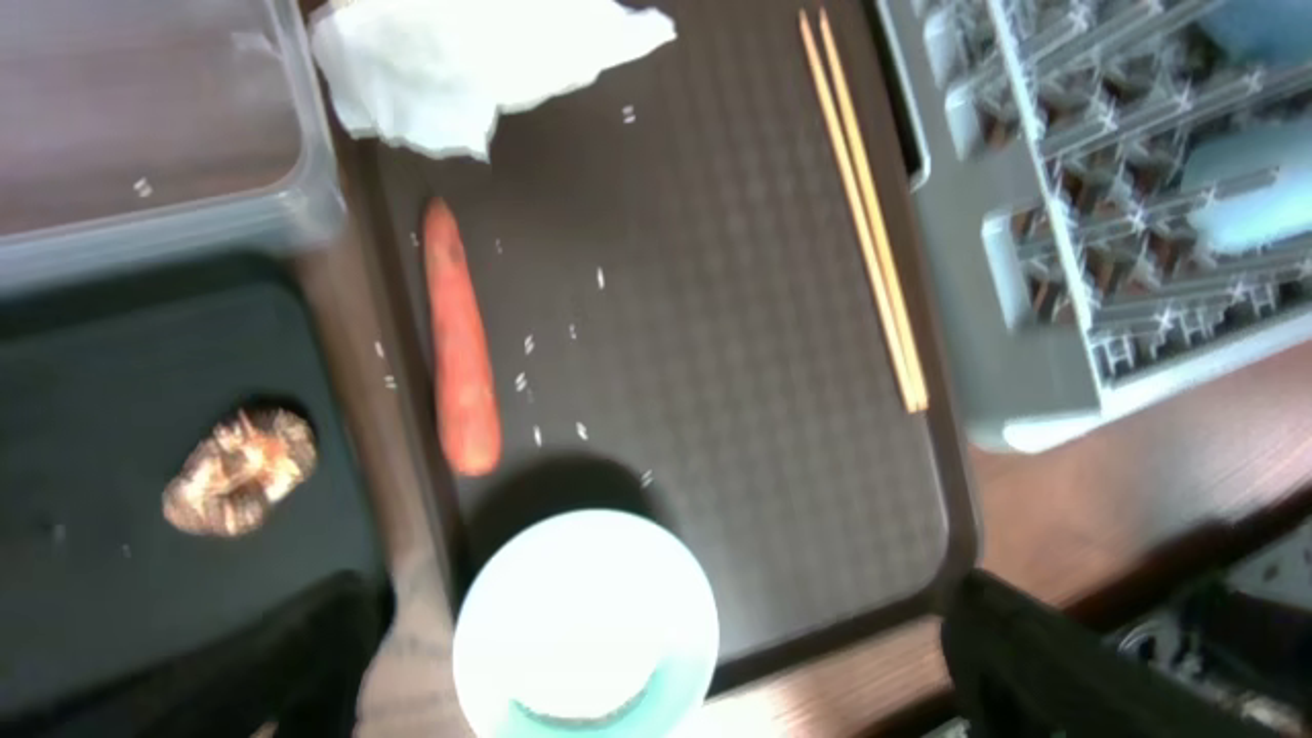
The overall length of the orange carrot near (466, 396) works out to 13.5 cm.
Between the orange carrot near (466, 396) and the black tray near (659, 187), the one lying at greater depth is the black tray.
The estimated width of the orange carrot near (466, 396) is 2.3 cm.
The camera sees the white tissue near (435, 64) at a depth of 30.8 cm.
